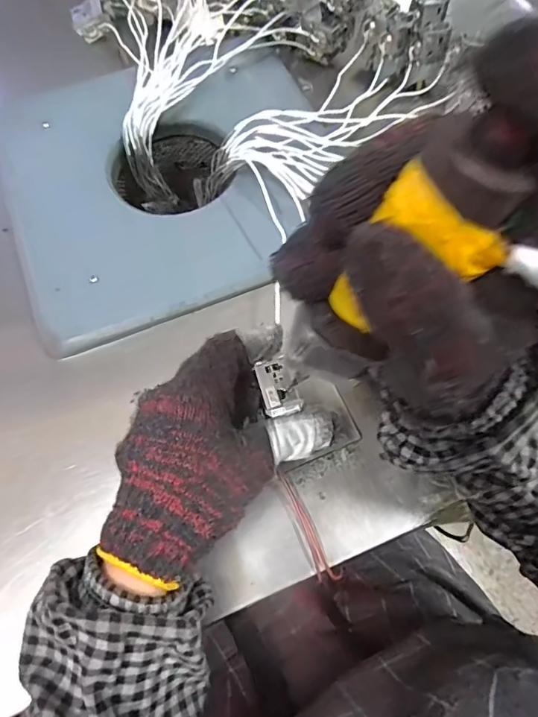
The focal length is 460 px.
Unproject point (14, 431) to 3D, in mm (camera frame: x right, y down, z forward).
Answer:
(-314, 91, 562)

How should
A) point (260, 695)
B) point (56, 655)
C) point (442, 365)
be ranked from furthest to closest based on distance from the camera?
point (260, 695) > point (56, 655) > point (442, 365)

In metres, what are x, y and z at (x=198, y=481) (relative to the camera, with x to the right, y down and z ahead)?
(-0.036, 0.064, 0.236)

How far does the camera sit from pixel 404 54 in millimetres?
483

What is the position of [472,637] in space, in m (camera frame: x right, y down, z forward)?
(0.138, 0.190, 0.310)

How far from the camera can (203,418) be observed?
243mm

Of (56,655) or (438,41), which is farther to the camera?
(438,41)

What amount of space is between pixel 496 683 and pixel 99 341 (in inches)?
14.12

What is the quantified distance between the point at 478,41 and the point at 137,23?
1.218 ft

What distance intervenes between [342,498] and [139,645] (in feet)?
0.553

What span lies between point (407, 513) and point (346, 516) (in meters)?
0.044

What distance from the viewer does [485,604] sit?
1.647ft

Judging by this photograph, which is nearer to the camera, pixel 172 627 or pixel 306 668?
pixel 172 627

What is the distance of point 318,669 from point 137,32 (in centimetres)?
69.5

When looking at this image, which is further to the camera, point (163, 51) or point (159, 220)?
point (163, 51)

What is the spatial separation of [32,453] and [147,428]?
411 millimetres

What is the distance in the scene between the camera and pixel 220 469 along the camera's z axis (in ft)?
0.796

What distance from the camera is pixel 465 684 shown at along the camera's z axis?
26.7 centimetres

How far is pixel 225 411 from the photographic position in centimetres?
25.4

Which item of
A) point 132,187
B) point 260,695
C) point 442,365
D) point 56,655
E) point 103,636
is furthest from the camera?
point 132,187

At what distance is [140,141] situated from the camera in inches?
18.06

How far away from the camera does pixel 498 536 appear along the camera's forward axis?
29.4cm

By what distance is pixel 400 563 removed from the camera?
1.789 ft
